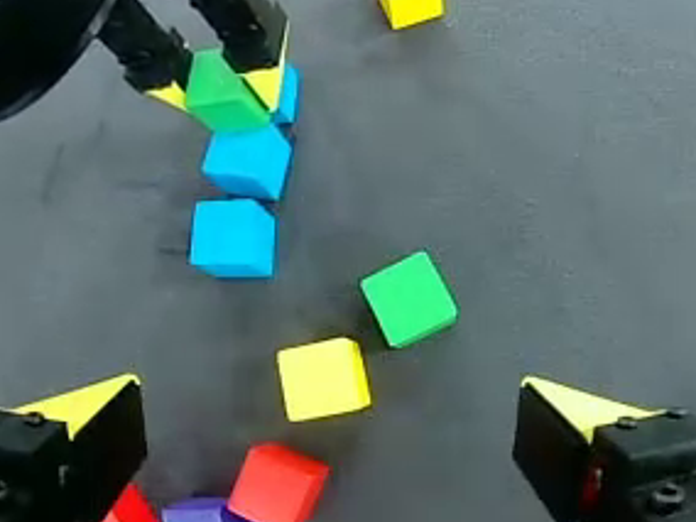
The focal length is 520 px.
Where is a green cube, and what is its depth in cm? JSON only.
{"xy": [410, 297], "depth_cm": 20.1}
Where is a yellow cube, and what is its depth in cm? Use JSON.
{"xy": [322, 371], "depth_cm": 19.8}
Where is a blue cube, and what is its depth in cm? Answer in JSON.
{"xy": [236, 229], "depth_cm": 22.9}
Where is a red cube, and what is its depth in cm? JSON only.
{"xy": [280, 486], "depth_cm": 18.4}
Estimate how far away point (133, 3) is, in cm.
19.2
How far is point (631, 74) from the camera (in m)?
0.241
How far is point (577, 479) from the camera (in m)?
0.073
